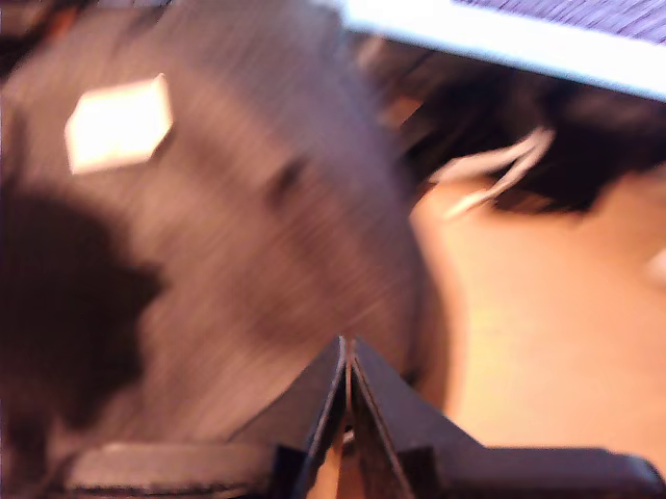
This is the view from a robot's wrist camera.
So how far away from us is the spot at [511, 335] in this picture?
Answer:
0.39 meters
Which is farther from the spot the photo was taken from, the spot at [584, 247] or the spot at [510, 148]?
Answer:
the spot at [510, 148]
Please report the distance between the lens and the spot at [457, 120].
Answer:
0.53 meters
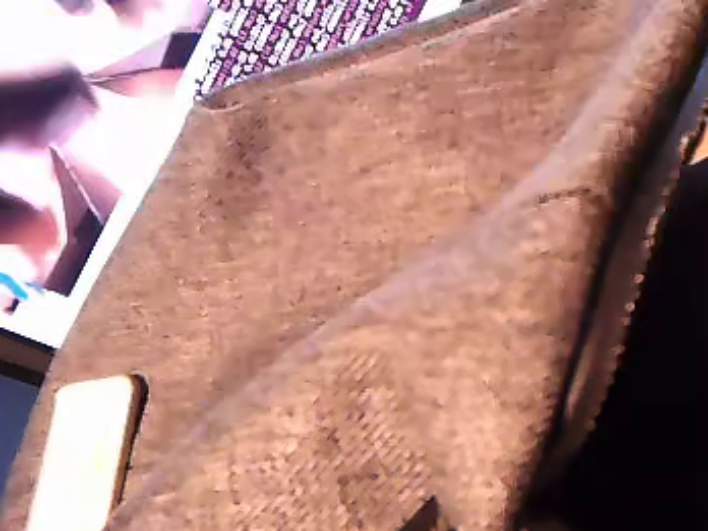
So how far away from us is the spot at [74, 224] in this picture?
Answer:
0.53 meters
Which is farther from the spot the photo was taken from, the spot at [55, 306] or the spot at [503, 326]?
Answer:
the spot at [55, 306]
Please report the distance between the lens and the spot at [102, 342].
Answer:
0.25 meters
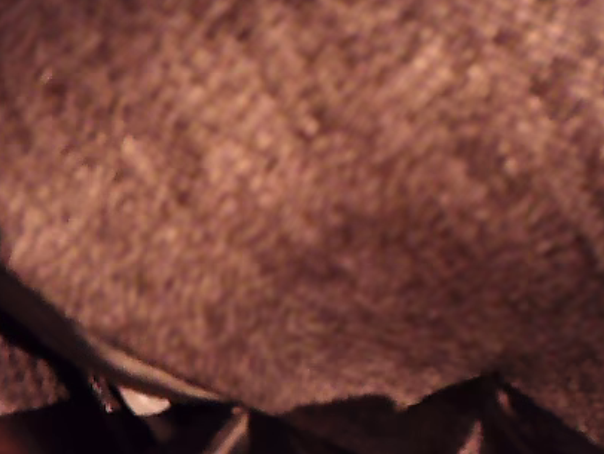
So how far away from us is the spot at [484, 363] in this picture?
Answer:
0.12 meters
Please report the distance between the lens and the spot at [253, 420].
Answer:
0.12 meters
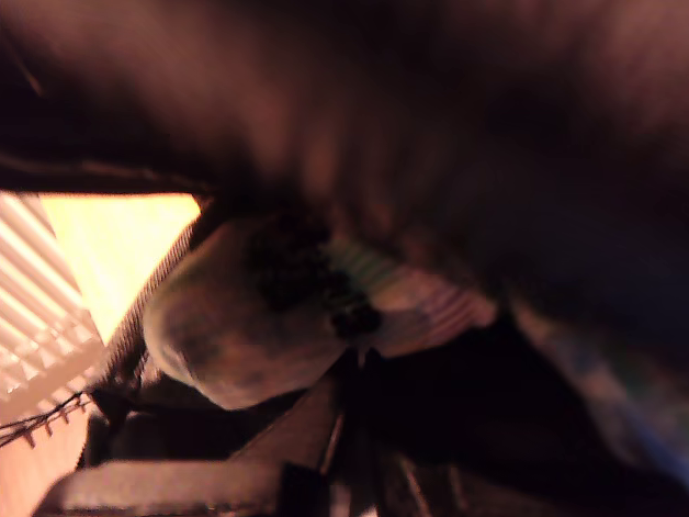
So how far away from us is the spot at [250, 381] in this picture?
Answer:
0.13 meters
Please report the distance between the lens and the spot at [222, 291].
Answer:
0.13 meters
